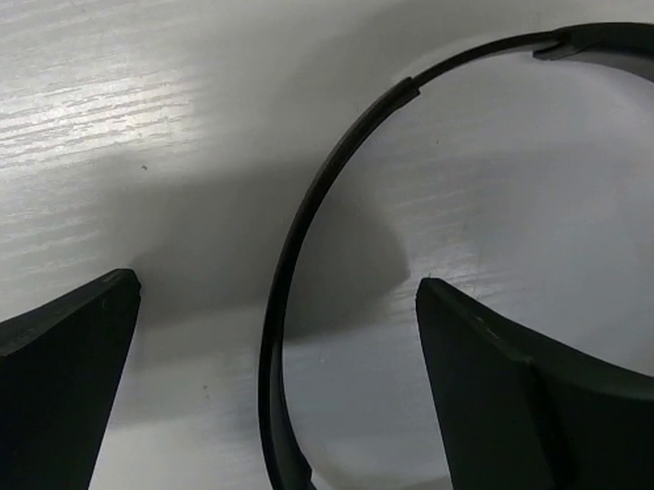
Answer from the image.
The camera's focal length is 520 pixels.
(1) Which one is deeper in the image, the spot at (479, 210) or the spot at (25, 380)?
Solution: The spot at (479, 210) is further.
(2) Say whether the headband at (271, 356) is located less than 0.2 metres from the camera that shot this. (yes/no)
Solution: Yes
(3) Find the depth of the spot at (537, 78).
Solution: 0.153 metres from the camera.
(4) How far is the spot at (416, 461) from where the picture was taken?
Solution: The spot at (416, 461) sits about 0.183 metres away.
